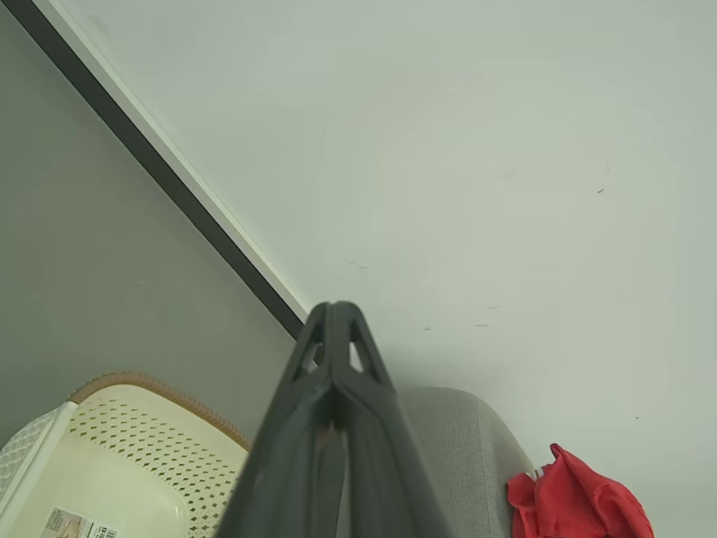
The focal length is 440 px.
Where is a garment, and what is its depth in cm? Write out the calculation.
Pixel: (579, 518)
Edges: (513, 535), (648, 519)
Apparent size = √((648 - 513)² + (535 - 519)²) = 136 px
Real size ≈ 16.5 cm
Distance = focal length · real size / apparent size = 440 · 16.5 / 136 = 53.4 cm
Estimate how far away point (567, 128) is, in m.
0.559
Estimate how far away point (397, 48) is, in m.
0.524
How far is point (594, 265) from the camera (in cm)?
67.9
